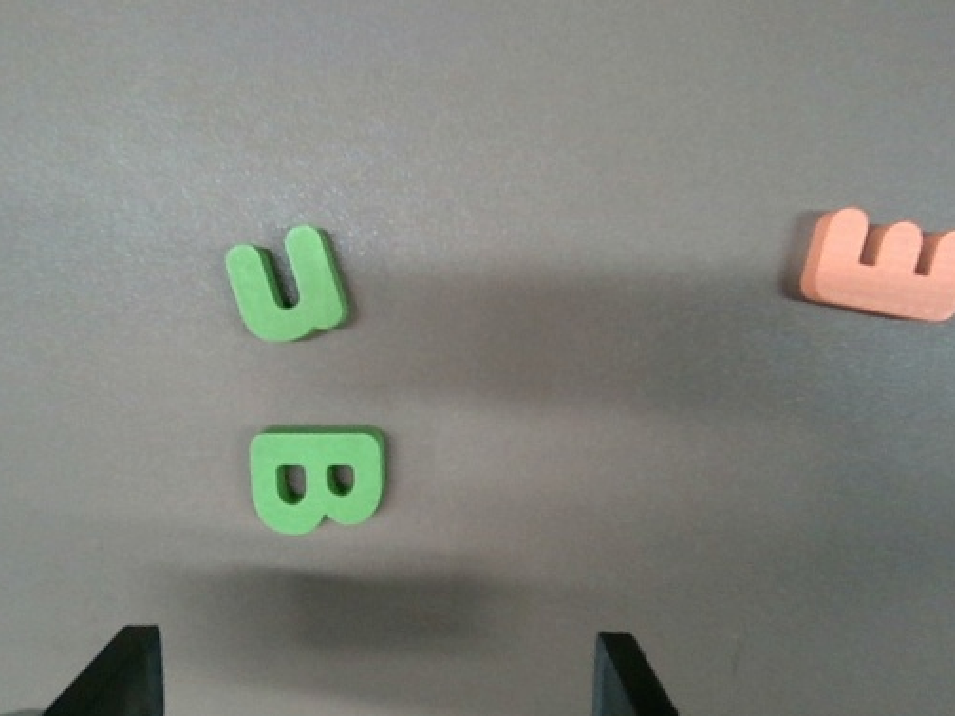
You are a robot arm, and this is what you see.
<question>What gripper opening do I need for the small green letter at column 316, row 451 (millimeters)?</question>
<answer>about 32 millimetres</answer>
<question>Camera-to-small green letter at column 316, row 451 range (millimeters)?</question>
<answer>about 173 millimetres</answer>
